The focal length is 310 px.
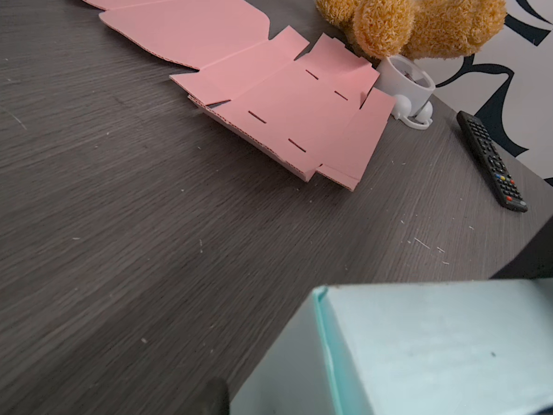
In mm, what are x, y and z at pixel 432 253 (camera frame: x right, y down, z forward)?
(142, 39, 273)

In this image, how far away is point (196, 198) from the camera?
21.4 cm

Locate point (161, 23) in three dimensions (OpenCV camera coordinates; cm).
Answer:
(-11.2, -16.9, 32.1)

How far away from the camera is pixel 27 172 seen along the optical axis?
0.599ft

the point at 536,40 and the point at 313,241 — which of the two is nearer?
the point at 313,241

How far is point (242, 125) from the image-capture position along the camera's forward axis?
27.2cm

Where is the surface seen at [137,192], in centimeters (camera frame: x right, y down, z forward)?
(-8.5, -0.8, 20.0)

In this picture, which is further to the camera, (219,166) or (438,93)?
(438,93)

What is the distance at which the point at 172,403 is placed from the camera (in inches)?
5.50

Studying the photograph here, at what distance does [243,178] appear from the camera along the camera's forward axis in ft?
0.79

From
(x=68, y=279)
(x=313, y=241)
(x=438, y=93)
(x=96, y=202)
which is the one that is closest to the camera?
(x=68, y=279)

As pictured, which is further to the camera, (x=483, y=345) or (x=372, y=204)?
(x=372, y=204)

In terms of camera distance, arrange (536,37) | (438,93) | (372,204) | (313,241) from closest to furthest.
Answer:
(313,241) < (372,204) < (536,37) < (438,93)

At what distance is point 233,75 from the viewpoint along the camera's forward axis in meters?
0.32

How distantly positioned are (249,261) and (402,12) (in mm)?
322

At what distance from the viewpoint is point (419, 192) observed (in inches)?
12.98

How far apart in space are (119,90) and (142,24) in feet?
0.30

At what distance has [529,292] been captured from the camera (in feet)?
0.35

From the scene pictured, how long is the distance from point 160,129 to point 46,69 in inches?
3.35

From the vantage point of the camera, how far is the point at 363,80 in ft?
1.40

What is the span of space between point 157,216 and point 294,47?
310 millimetres

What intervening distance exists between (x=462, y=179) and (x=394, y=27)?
0.19 m

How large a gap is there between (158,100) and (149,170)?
0.243 feet
